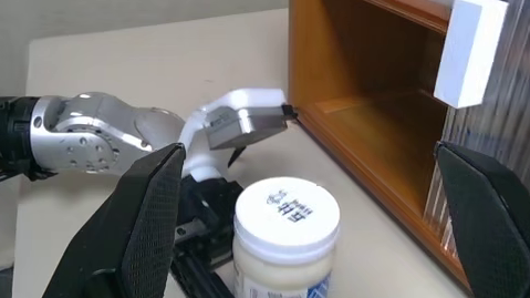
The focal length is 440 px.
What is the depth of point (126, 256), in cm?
7.1
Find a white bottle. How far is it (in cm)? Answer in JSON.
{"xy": [287, 216], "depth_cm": 21.9}
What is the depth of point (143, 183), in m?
0.09
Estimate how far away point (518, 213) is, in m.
0.08
